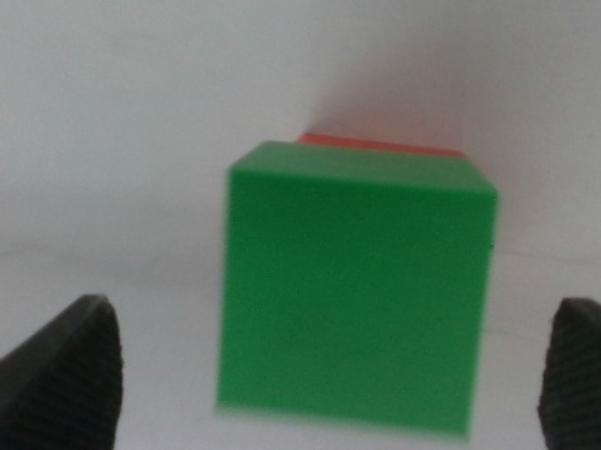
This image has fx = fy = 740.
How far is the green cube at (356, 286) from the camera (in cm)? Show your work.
Physical size ≈ 5.1 cm
Edges: (226, 275), (483, 298)
Size in the image = √((483 - 226)² + (298 - 275)²) = 258 px
Depth = focal length × physical size / size in the image = 740 × 5.1 / 258 = 14.6 cm
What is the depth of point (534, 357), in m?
0.24
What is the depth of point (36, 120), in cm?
24.9
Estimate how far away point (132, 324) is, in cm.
25.4
